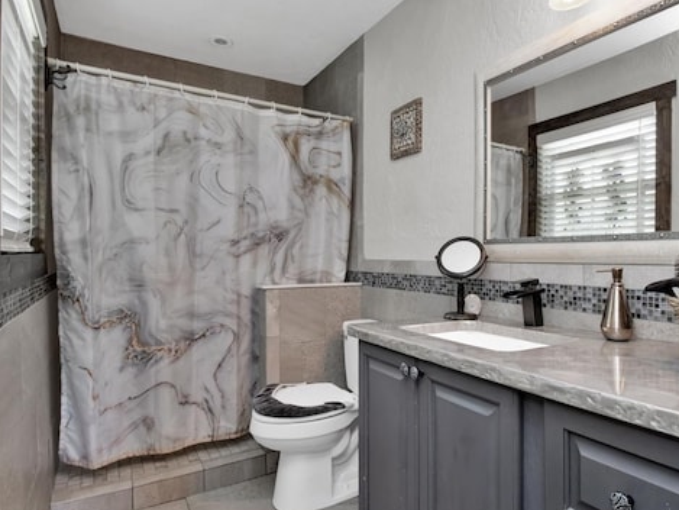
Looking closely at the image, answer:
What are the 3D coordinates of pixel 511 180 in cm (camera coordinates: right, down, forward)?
(66, -28, 166)

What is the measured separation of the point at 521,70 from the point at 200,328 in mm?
1924

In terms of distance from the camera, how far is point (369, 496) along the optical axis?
4.72 feet

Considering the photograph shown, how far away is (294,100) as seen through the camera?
3.44m

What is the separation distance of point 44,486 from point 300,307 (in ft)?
4.08

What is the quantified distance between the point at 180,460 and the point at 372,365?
1515mm

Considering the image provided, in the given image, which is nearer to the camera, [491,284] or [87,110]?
[491,284]

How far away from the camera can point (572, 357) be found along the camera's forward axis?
100 cm

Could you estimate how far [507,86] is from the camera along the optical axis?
1.65 metres

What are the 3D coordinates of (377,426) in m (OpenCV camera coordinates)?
(0.12, 0.52, 1.40)

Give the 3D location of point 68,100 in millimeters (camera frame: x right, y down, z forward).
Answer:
(-1213, -700, 2158)

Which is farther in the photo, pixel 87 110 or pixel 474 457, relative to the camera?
pixel 87 110

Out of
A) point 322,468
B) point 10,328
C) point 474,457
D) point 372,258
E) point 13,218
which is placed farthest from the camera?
point 372,258

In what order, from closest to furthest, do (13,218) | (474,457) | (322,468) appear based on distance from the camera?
(474,457) → (13,218) → (322,468)

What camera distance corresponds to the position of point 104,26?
8.65 feet

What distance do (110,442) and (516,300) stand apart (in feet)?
6.38

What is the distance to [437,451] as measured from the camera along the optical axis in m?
1.14

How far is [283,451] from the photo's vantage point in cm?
203

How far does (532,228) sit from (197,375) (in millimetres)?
1798

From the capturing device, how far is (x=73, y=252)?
2.15 metres

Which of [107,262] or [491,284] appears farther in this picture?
[107,262]

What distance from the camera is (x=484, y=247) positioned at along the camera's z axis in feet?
5.78

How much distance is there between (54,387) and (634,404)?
7.76 feet
